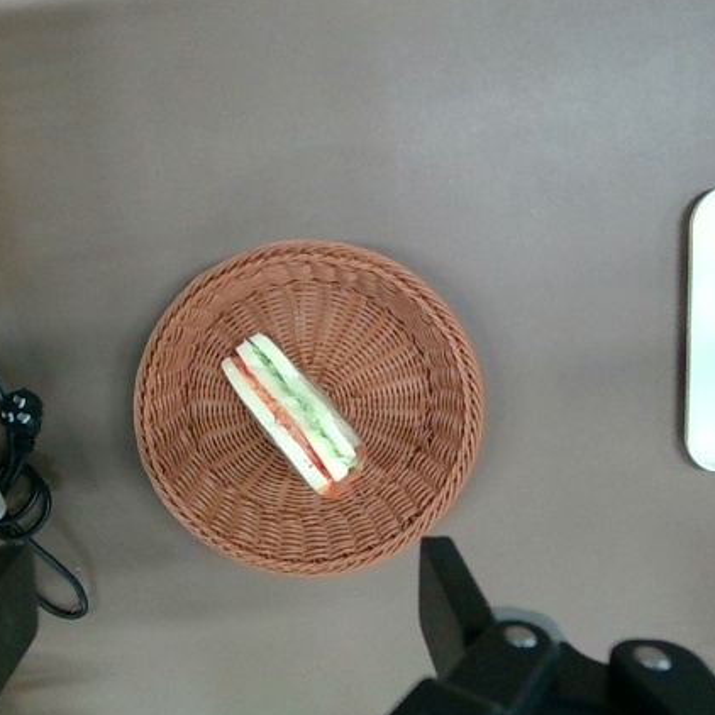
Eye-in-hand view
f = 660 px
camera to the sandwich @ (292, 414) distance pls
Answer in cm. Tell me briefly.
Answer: In this image, the depth of the sandwich @ (292, 414) is roughly 51.0 cm.
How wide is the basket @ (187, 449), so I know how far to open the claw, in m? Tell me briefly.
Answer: The breadth of the basket @ (187, 449) is about 0.291 m.
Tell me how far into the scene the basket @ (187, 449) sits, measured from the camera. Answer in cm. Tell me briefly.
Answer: The basket @ (187, 449) appears at a camera distance of 58.8 cm.
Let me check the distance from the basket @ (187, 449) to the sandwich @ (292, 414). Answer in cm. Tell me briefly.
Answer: Measured point to point, the basket @ (187, 449) and the sandwich @ (292, 414) are 13.1 cm apart.
